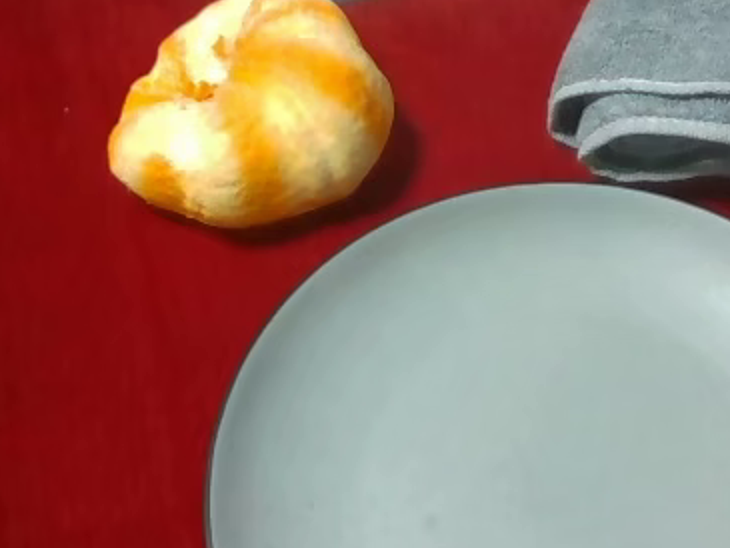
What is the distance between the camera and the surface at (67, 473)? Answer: From the viewpoint of this photo, the surface at (67, 473) is 40.5 cm away.
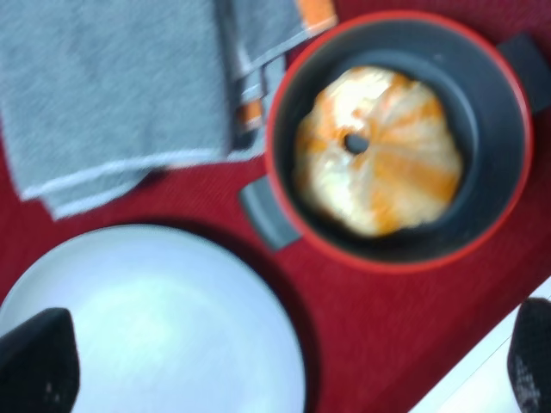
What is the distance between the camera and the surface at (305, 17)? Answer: From the viewpoint of this photo, the surface at (305, 17) is 34.1 cm away.
